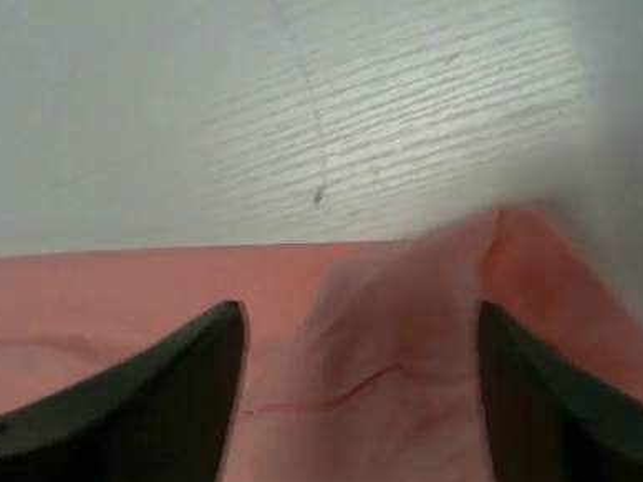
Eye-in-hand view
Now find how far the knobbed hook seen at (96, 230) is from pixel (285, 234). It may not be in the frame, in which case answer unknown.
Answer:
unknown
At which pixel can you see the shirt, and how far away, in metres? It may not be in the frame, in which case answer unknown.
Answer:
(386, 419), 0.234 m
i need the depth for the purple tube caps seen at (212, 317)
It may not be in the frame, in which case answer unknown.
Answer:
unknown
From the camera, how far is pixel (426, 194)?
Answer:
It's about 0.233 m away.
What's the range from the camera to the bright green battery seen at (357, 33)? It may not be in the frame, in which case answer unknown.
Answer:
unknown
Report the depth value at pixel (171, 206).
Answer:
Approximately 0.263 m.
